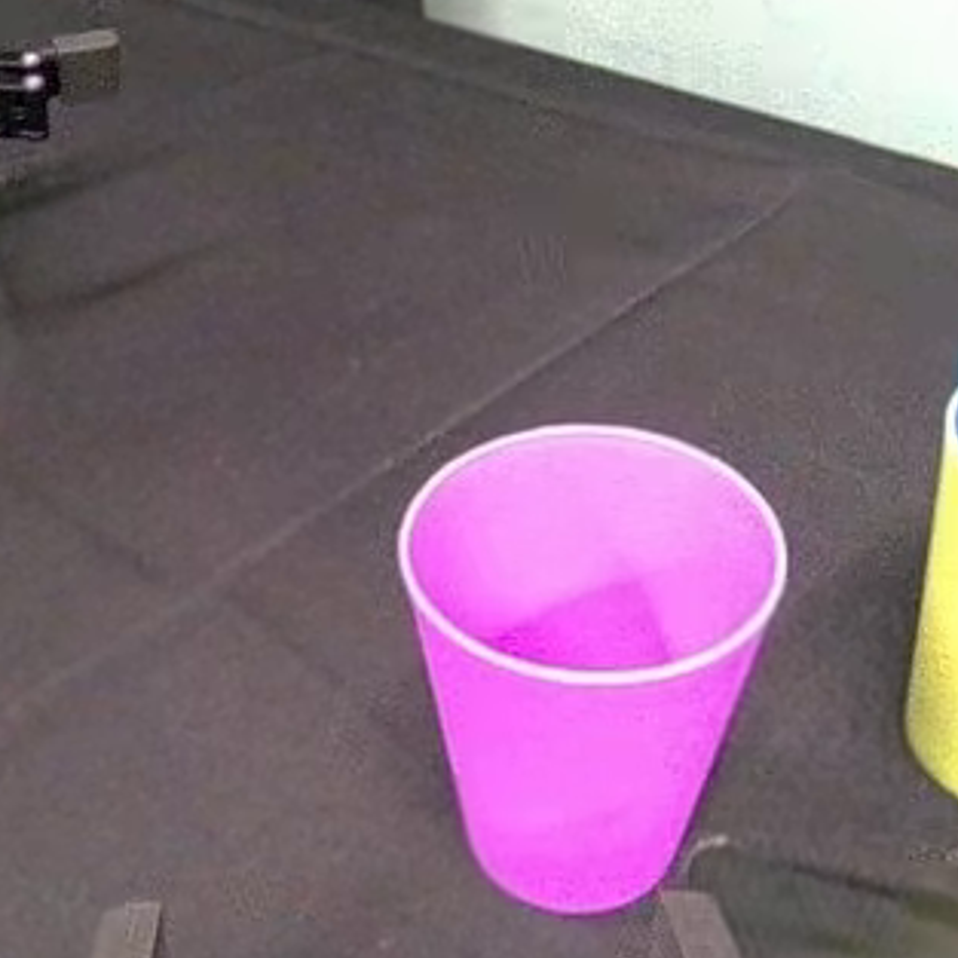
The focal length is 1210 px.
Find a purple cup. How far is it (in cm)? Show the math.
Position in the image: (589, 567)
Edges: (560, 426), (670, 866)
Size in the image = √((670 − 560)² + (866 − 426)²) = 454 px
Actual size ≈ 8.9 cm
Depth = focal length × actual size / size in the image = 1210 × 8.9 / 454 = 23.7 cm
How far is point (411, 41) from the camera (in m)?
0.606
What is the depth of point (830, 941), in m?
0.234
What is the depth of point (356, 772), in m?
0.275
